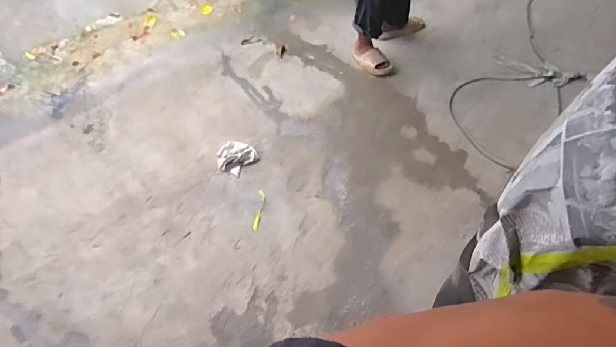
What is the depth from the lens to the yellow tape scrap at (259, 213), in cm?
171.1
